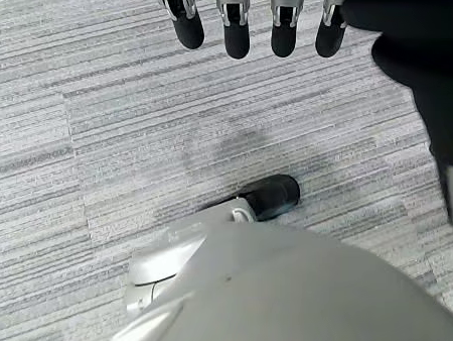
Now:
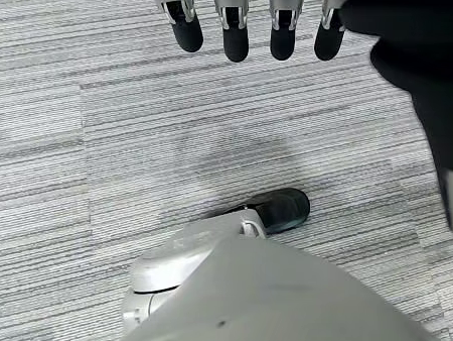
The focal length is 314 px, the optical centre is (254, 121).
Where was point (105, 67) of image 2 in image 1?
[86, 73]
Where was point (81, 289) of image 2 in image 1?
[85, 291]
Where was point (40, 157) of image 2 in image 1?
[32, 169]
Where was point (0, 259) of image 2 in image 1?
[3, 271]
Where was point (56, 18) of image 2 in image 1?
[33, 30]
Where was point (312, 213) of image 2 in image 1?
[302, 196]
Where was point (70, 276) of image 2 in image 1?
[74, 280]
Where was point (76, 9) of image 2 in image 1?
[51, 19]
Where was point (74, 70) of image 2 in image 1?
[56, 79]
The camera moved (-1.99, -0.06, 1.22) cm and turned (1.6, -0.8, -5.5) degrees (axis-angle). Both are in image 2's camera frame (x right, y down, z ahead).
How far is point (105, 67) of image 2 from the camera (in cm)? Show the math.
Same point in image 1: (86, 73)
Lens distortion: small
Corrected for the turn = (86, 73) rotated by (-1.6, 0.8, 5.5) degrees = (97, 67)
Disparity in x = 97 − 105 = -8 px, too small to triangulate
Depth by eye ≈ 56.8 cm
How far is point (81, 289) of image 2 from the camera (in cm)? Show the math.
Same point in image 1: (85, 291)
Lens distortion: small
Corrected for the turn = (85, 291) rotated by (-1.6, 0.8, 5.5) degrees = (72, 284)
Disparity in x = 72 − 81 = -9 px, too small to triangulate
Depth by eye ≈ 48.4 cm
